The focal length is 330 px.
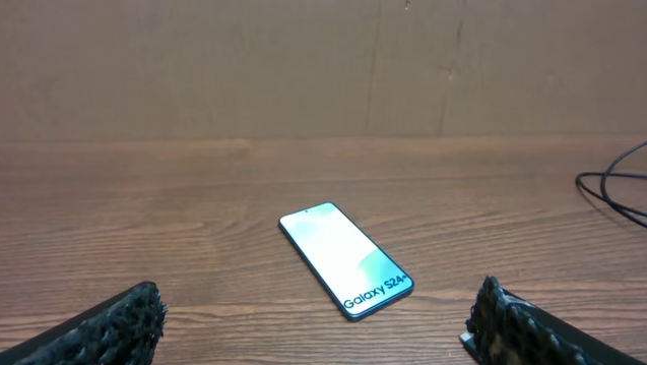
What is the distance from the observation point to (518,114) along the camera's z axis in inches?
24.71

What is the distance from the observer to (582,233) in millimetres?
387

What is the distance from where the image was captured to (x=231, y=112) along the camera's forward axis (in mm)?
562

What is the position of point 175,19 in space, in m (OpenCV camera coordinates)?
(-0.218, -0.239, 0.484)

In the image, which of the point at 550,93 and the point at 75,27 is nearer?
the point at 75,27

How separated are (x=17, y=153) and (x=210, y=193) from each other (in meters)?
0.367

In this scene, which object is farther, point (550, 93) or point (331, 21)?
point (550, 93)

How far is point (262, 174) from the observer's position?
0.495 m

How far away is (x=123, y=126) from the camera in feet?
1.800

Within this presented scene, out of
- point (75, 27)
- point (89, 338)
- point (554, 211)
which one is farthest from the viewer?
point (75, 27)

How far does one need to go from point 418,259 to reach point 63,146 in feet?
1.932

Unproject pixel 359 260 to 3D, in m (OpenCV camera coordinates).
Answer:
(0.036, 0.079, 0.332)

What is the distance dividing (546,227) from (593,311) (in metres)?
0.125

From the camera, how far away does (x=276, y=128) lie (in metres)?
0.586

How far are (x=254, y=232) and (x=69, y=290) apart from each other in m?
0.179

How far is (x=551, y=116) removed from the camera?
2.089 feet

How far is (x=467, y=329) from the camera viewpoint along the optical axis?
272mm

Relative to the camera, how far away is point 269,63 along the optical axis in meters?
0.532

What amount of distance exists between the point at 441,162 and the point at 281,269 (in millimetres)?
336

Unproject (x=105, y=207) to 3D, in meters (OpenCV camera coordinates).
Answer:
(-0.275, 0.032, 0.412)

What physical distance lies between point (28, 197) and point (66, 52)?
0.721 feet

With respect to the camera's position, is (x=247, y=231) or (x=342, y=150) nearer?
(x=247, y=231)

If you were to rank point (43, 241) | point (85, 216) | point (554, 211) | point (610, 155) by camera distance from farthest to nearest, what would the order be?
1. point (610, 155)
2. point (554, 211)
3. point (85, 216)
4. point (43, 241)
